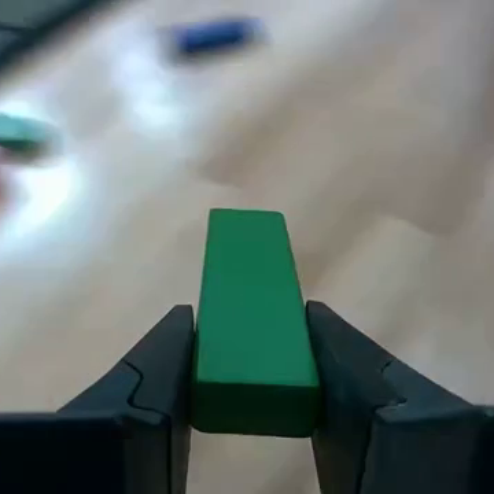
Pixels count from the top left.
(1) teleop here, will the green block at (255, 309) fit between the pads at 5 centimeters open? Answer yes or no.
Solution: Yes.
